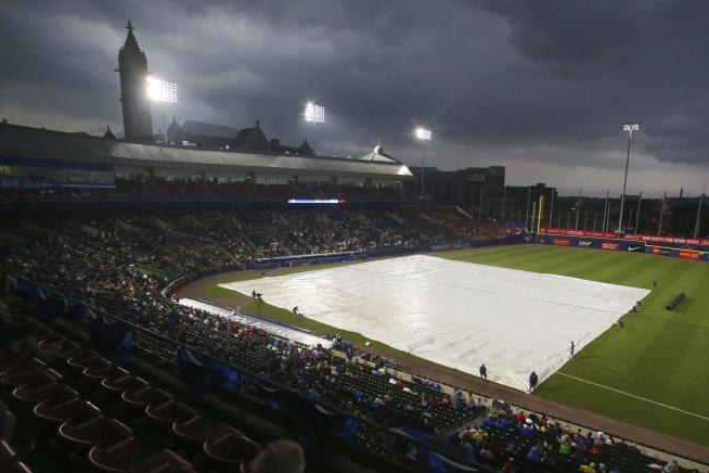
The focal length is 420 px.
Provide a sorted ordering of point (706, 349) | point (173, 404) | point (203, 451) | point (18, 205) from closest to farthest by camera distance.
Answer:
point (203, 451), point (173, 404), point (706, 349), point (18, 205)

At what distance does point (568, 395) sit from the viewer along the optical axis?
16806mm

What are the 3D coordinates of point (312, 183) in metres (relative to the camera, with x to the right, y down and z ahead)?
(-6.24, -8.16, 69.40)

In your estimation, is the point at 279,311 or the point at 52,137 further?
the point at 52,137

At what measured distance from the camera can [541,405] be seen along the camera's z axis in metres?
16.1

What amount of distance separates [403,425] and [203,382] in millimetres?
6491

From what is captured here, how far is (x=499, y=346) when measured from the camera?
21717 mm

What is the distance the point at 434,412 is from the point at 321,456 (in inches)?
346

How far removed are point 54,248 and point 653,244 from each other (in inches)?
2638

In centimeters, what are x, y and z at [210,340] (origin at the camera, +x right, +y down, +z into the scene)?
(-553, 416, 1686)

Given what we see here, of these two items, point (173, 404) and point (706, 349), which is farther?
point (706, 349)

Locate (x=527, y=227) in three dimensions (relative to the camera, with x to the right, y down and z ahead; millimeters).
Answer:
(33124, -1599, 76073)

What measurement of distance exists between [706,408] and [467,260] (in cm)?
3459

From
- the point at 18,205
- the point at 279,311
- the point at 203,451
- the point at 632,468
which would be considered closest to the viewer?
the point at 203,451

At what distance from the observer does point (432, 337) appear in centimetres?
2324

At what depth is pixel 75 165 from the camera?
43.6 metres

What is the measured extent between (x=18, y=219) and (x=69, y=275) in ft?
49.0

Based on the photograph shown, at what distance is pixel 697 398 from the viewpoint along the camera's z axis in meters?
15.7

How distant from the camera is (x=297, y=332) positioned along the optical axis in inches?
953

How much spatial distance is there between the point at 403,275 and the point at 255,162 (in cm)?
3016

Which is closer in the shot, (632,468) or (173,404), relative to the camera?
(173,404)

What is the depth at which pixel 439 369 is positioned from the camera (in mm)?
19547

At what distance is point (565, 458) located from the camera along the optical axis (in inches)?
402
